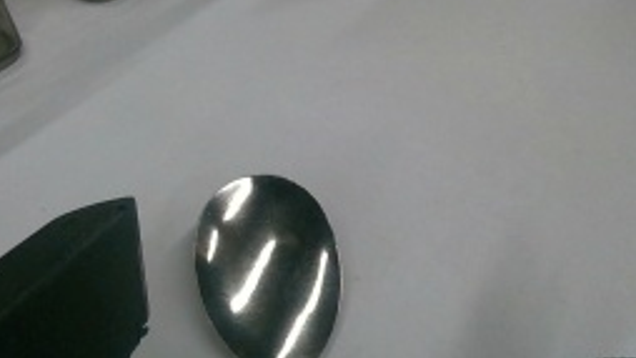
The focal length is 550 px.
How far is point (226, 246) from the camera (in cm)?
13.5
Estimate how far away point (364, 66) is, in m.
0.20
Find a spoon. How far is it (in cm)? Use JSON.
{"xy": [269, 266], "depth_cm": 13.3}
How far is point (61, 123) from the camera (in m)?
0.17
